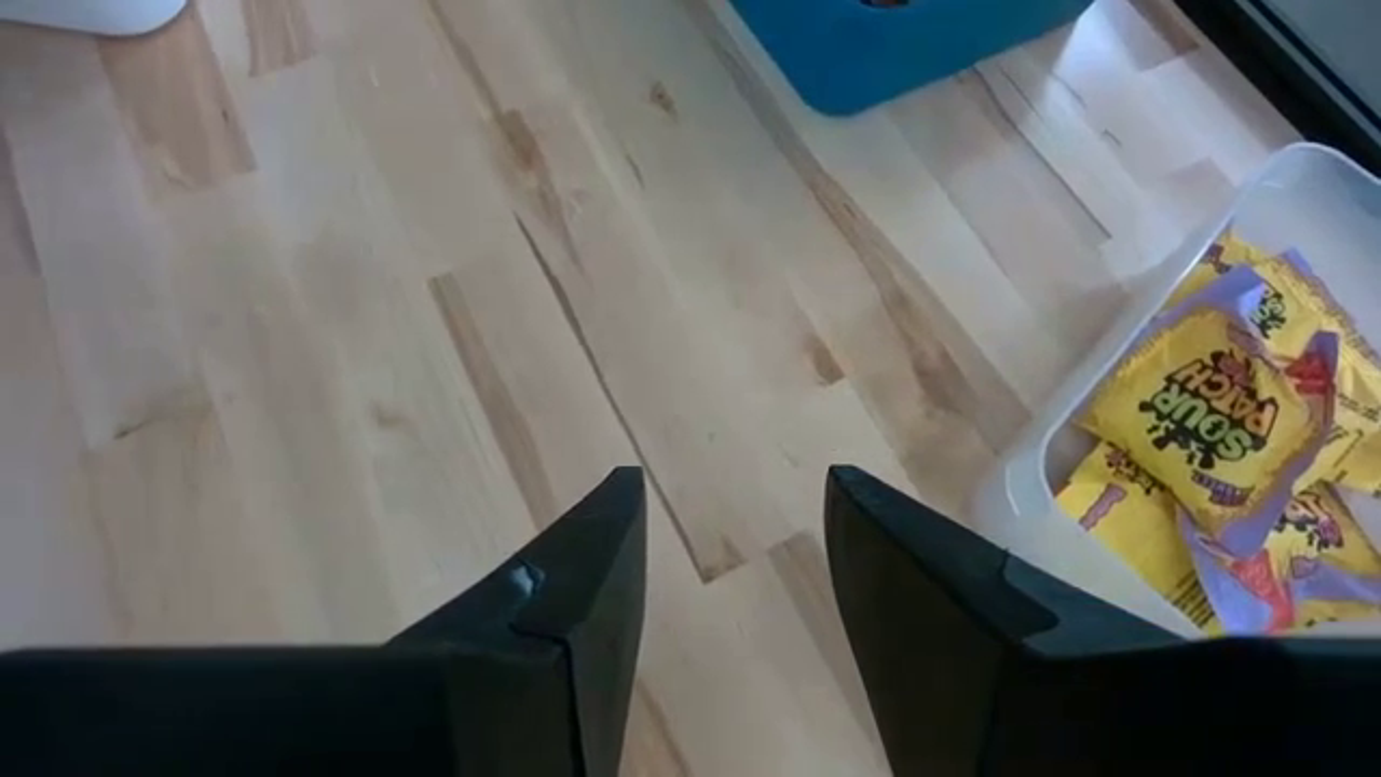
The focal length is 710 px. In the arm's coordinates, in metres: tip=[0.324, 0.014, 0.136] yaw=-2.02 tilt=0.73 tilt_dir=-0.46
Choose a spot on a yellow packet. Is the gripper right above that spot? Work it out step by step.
Yellow packet: at (1220, 417)
Where the gripper would land: (714, 589)
Gap right in the image ≈ 0.165 m
Gap up in the image ≈ 0.051 m
Image right, in the arm's axes = (cos(yaw), sin(yaw)) = (cos(-2.02), sin(-2.02)) = (-0.434, -0.901)
Image up, in the arm's axes = (-sin(yaw), cos(yaw)) = (0.901, -0.434)
Move = gap right × image right + gap up × image up = 0.165 × (-0.434, -0.901) + 0.051 × (0.901, -0.434) = (-0.026, -0.171) m
New position = tip + move = (0.324, 0.014) + (-0.026, -0.171) = (0.298, -0.157) m
Distance to move = √((-0.026)² + (-0.171)²) = 0.173 m
Lined up (within 0.02 m)? 0.173 ≥ 0.02, so no
